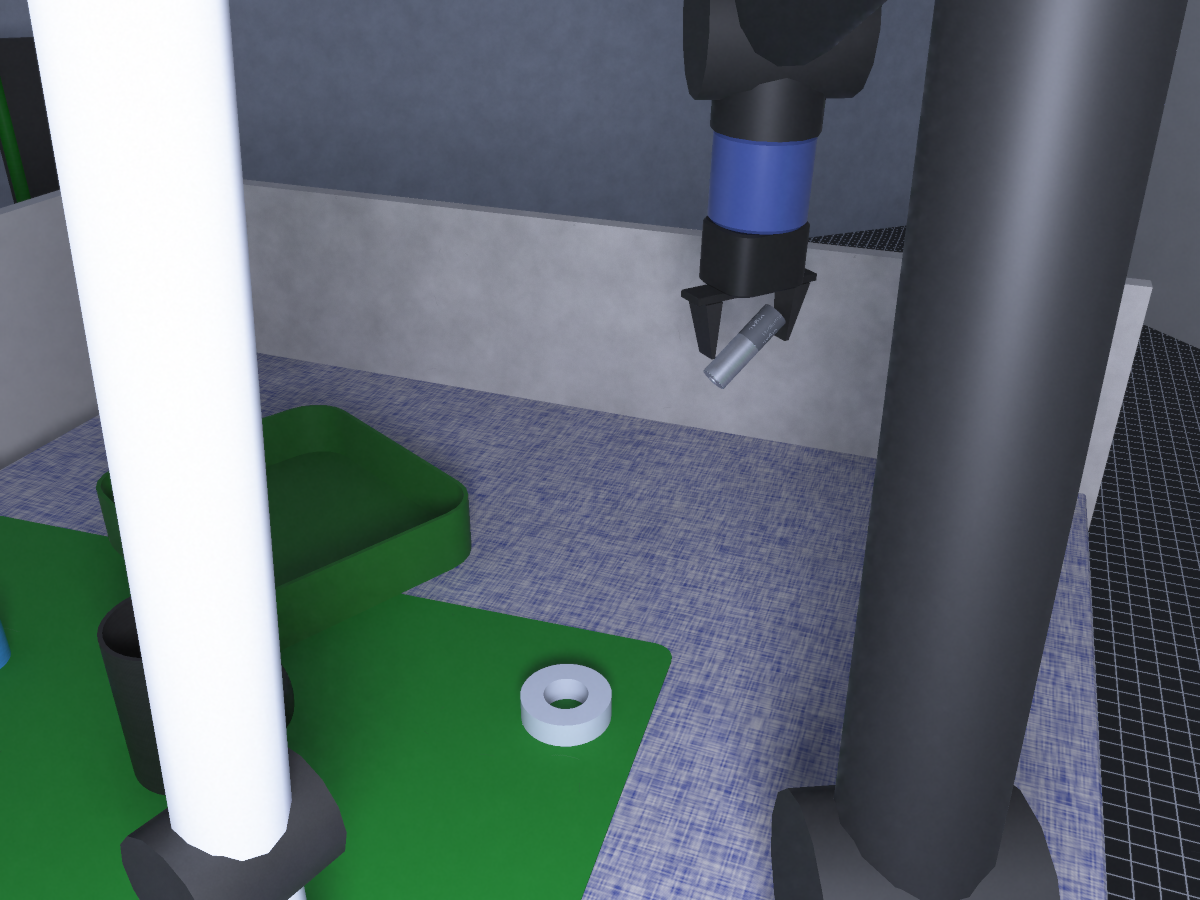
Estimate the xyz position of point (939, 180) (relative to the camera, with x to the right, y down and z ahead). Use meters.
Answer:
(0.113, -0.089, 0.352)

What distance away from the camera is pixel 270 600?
1.270 ft

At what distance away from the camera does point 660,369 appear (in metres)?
1.153

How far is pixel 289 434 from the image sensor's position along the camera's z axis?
1.083 meters

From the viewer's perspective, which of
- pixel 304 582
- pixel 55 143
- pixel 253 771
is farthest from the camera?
pixel 304 582

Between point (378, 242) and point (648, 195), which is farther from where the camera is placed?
point (648, 195)

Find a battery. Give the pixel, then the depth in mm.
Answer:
(744,346), 796 mm

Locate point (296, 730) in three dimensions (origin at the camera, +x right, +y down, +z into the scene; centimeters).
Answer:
(-21.4, 19.8, 75.0)

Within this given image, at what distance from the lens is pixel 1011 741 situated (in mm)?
435

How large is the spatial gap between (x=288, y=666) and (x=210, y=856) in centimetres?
39.1

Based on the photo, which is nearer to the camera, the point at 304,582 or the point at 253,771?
the point at 253,771

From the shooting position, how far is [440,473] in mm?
962

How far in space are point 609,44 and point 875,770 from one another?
10.180ft

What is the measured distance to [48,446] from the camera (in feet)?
3.688

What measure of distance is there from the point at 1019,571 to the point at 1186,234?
2969 mm

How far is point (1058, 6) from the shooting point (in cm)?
31.0

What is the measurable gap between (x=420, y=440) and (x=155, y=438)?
0.820 meters

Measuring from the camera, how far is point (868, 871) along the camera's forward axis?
1.539 ft
